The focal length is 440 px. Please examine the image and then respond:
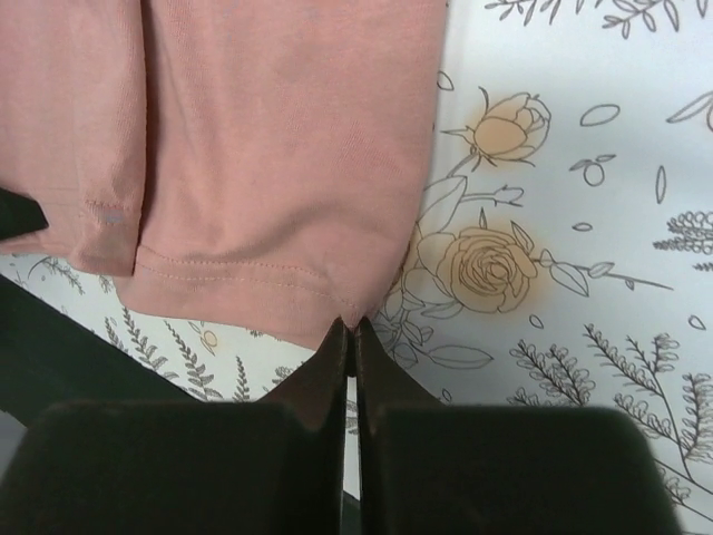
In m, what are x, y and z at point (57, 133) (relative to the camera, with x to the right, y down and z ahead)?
(-0.129, -0.060, 0.186)

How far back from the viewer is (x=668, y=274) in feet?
0.351

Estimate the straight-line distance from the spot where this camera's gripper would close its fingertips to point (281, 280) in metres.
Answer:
0.031

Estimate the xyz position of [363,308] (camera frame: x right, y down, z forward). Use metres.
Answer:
(0.002, 0.012, 0.144)

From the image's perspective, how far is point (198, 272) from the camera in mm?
167

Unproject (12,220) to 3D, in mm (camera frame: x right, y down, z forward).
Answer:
(-154, -23, 194)

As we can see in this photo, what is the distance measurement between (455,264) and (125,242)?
12.8cm

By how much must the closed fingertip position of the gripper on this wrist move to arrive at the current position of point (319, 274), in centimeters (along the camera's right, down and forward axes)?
(-1.1, -1.8, 0.1)

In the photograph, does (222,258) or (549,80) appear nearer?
(549,80)

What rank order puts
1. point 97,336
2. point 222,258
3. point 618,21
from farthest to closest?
point 97,336, point 222,258, point 618,21

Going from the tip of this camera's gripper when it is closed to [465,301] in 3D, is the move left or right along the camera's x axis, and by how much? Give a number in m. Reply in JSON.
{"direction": "right", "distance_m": 0.034}

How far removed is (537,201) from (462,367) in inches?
2.24

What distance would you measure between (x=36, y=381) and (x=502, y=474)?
34.5 cm

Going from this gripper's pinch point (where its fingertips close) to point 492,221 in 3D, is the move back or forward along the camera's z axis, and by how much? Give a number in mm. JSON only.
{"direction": "back", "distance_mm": 27}

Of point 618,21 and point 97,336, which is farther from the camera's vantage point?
point 97,336

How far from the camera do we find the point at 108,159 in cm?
15.5

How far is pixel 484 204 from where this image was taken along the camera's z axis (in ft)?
0.402

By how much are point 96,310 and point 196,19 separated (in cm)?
16.0

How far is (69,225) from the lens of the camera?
7.81 inches

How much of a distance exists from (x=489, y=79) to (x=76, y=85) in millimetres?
145

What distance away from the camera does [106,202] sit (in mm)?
161

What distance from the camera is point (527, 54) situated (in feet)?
0.350

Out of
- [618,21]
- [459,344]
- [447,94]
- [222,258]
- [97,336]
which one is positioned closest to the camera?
[618,21]

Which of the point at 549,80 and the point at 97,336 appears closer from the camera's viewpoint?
the point at 549,80

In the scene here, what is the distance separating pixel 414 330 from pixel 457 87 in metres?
0.074

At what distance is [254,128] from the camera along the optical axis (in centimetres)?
14.3

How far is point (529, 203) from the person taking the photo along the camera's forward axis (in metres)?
0.117
